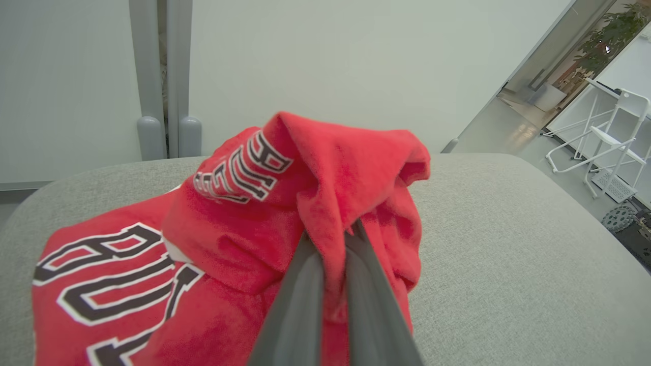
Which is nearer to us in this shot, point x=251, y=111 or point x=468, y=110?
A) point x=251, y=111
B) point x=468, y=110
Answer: A)
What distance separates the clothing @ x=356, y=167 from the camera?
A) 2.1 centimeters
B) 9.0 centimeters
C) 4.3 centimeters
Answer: B)
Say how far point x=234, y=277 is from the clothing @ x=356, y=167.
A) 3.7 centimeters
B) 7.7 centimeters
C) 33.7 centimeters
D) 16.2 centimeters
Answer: B)
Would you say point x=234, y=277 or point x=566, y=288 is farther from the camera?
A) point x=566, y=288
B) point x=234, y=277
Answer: A)
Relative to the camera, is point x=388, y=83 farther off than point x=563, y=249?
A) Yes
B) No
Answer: A)
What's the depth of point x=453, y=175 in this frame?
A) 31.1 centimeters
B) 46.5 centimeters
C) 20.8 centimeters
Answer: B)
